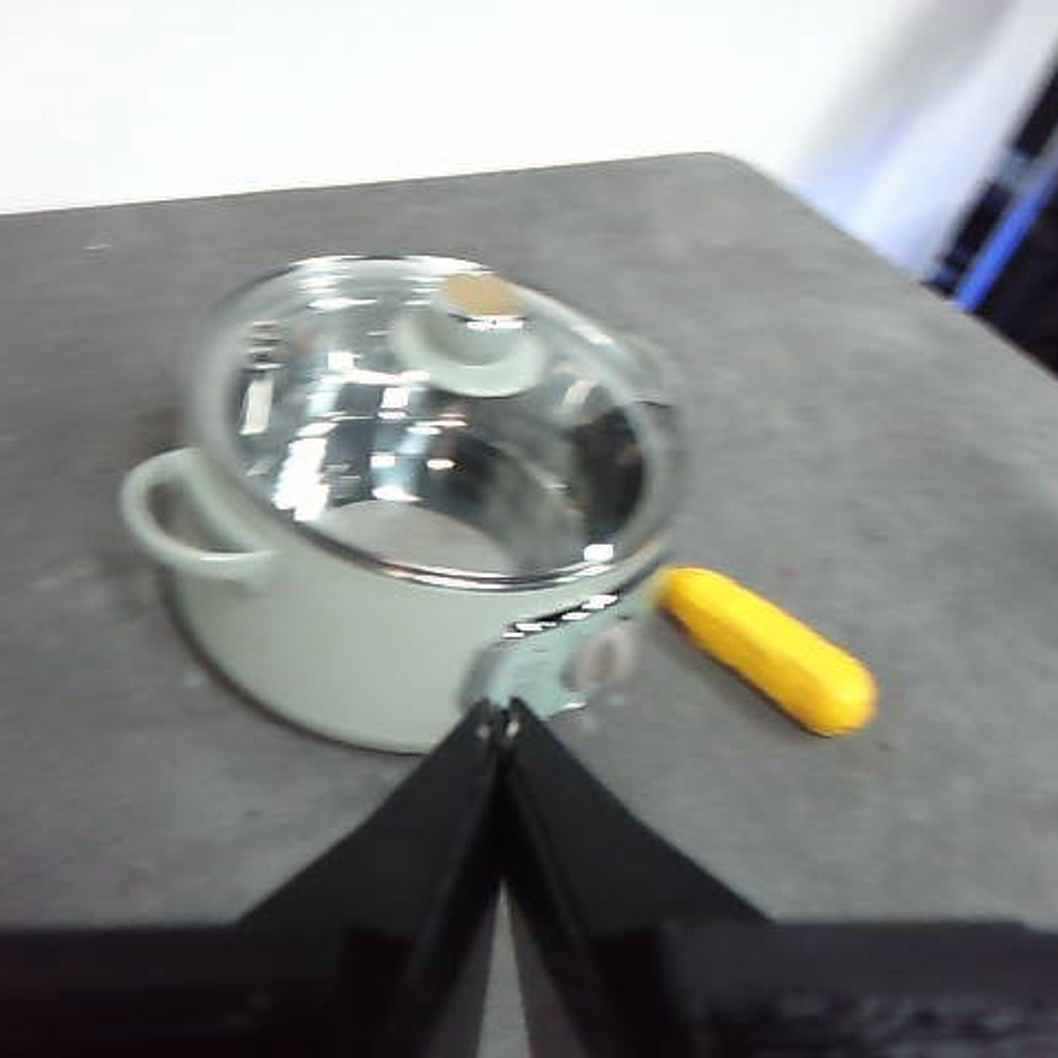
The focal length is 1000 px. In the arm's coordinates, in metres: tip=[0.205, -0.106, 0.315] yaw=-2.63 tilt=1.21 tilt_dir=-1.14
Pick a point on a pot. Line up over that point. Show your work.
Pot: pixel (375, 629)
Where the gripper would land: below the image
Offset right in the image ≈ -0.008 m
Offset up in the image ≈ 0.196 m
Image right, in the arm's axes = (cos(yaw), sin(yaw)) = (cos(-2.63), sin(-2.63)) = (-0.872, -0.490)
Image up, in the arm's axes = (-sin(yaw), cos(yaw)) = (0.490, -0.872)
Move = offset right × image right + offset up × image up = -0.008 × (-0.872, -0.490) + 0.196 × (0.490, -0.872) = (0.103, -0.167) m
Goal = tip + move = (0.205, -0.106) + (0.103, -0.167) = (0.308, -0.273) m
Distance to move = √(0.103² + (-0.167)²) = 0.196 m
Lined up before moving (within 0.02 m)? 0.196 ≥ 0.02, so no
